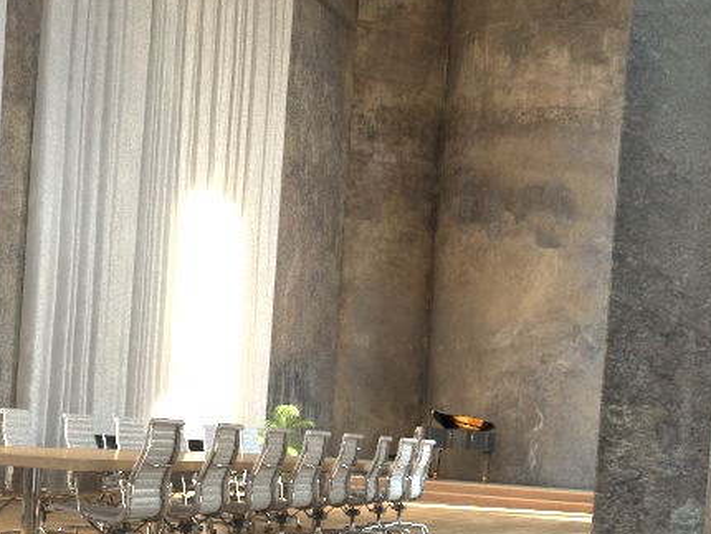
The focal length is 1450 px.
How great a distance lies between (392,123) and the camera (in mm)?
29346

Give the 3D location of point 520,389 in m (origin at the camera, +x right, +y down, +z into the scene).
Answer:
(3.08, 2.27, 27.17)

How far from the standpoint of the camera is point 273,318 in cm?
2529

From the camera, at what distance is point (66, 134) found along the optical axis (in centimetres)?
1823

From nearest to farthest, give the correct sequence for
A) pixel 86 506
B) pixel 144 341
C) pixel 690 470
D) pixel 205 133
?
pixel 690 470, pixel 86 506, pixel 144 341, pixel 205 133

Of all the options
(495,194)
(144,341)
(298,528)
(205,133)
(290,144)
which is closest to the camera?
(298,528)

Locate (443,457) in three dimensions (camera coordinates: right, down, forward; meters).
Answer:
(1.70, 3.67, 28.09)

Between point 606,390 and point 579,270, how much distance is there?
21.7 metres

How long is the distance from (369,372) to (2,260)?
1256cm

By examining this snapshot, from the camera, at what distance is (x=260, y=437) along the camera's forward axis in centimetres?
2297

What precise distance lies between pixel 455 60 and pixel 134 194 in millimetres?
11314

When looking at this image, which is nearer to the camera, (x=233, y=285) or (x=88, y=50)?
(x=88, y=50)

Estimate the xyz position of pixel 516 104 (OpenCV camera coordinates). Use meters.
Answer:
(3.05, -2.99, 28.00)

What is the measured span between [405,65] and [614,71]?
424 centimetres

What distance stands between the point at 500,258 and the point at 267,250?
530 centimetres

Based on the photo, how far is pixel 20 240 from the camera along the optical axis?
17.5 meters

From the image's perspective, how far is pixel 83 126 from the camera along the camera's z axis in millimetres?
18490

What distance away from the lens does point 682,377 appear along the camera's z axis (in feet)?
18.6

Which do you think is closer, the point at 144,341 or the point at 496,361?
the point at 144,341

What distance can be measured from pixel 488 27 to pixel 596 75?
237 cm

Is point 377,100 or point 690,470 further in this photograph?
point 377,100

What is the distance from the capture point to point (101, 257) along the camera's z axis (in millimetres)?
18879

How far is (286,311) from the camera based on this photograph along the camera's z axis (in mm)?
25898
